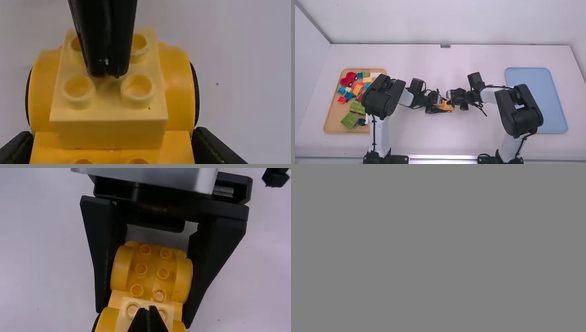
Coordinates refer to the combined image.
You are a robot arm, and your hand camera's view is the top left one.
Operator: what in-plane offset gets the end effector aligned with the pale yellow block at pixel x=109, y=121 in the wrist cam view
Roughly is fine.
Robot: 0 in left and 1 in up in the gripper's frame.
